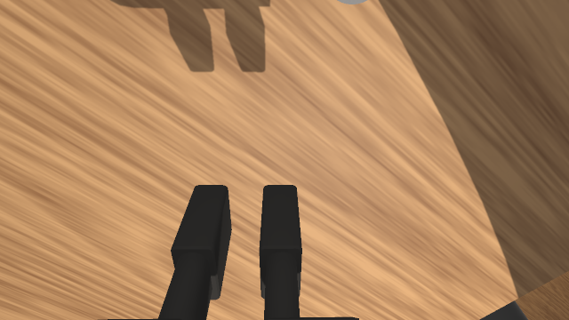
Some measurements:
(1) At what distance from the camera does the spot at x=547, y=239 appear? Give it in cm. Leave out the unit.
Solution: 21.1
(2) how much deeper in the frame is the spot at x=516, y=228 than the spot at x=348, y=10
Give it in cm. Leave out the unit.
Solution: 6.5
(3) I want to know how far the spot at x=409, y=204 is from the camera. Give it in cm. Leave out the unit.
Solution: 19.5
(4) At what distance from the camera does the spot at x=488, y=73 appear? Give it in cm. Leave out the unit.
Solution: 15.6
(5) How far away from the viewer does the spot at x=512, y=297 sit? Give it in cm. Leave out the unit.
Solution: 24.1
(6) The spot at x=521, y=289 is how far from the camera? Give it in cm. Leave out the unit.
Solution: 23.6
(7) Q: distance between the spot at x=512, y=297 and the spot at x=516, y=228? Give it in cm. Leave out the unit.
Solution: 7.0
